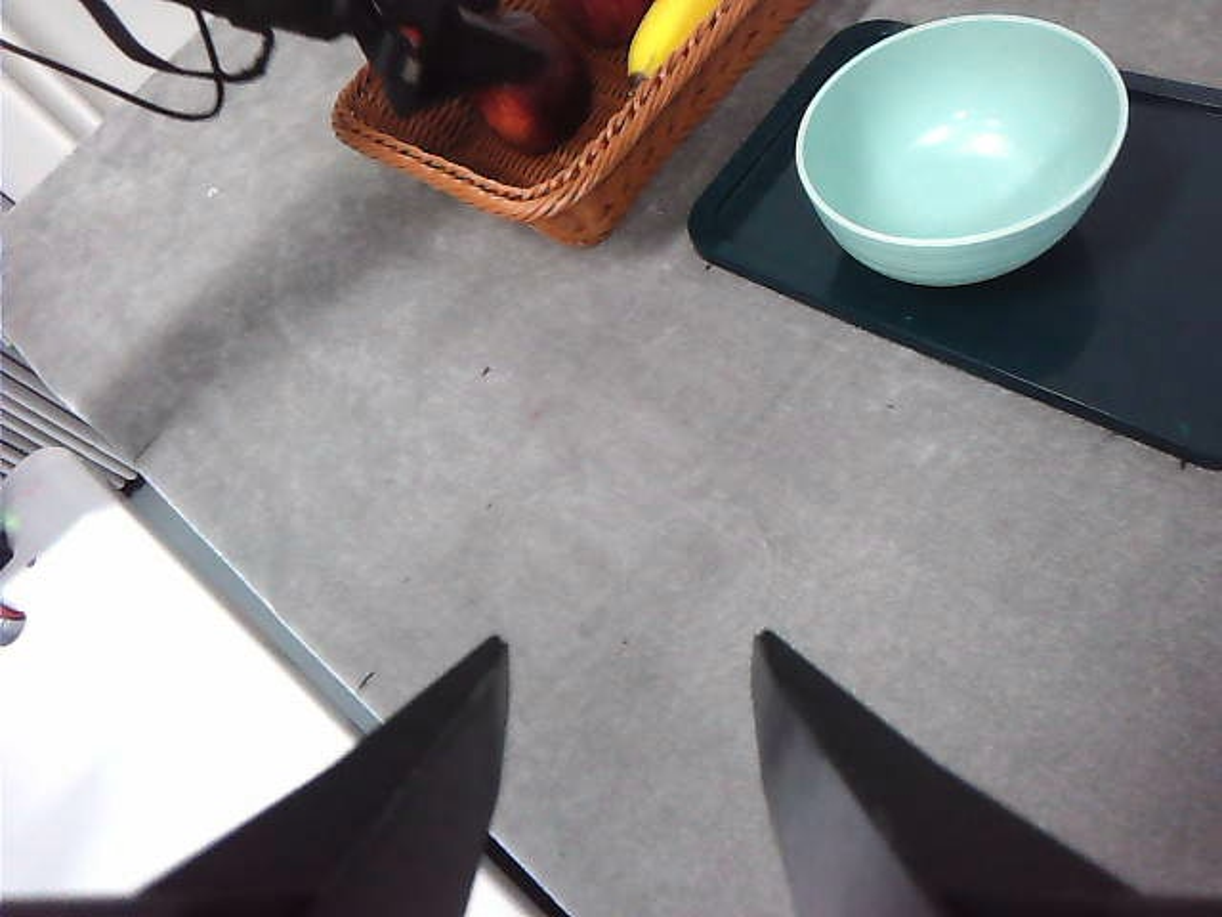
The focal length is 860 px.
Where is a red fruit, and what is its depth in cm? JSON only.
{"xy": [537, 113], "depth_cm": 45.9}
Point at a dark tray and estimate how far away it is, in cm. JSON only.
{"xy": [1104, 329], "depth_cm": 33.5}
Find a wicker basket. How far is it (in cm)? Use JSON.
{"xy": [575, 190], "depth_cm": 39.0}
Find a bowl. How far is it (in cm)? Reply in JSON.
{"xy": [957, 148], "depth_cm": 38.7}
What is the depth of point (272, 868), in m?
0.070
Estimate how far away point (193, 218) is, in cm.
58.8
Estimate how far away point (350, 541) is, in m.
0.411
